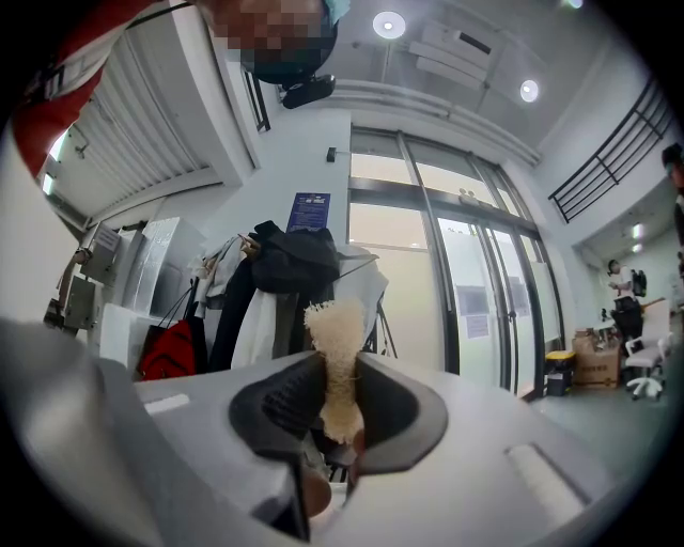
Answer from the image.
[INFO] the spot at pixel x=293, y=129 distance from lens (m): 1.78
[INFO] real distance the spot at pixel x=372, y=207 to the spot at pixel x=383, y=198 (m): 0.19
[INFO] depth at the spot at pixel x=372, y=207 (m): 1.80
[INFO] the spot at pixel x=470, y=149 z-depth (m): 2.50
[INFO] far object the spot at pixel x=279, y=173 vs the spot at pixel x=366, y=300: spot at pixel x=279, y=173
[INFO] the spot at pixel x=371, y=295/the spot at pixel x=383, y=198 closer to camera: spot at pixel x=371, y=295
